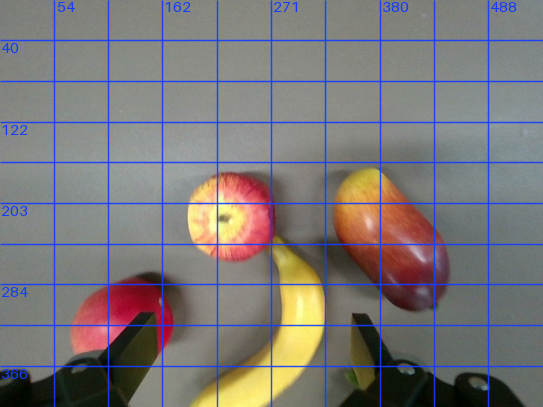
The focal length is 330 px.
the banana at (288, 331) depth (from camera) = 274mm
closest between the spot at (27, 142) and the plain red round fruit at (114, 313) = the plain red round fruit at (114, 313)
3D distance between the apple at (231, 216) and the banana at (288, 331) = 112mm
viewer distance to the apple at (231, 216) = 240mm
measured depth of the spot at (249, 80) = 288mm
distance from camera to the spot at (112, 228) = 313mm
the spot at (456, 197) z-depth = 283mm
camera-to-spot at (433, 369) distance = 302mm
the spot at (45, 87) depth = 303mm
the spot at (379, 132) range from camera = 283mm
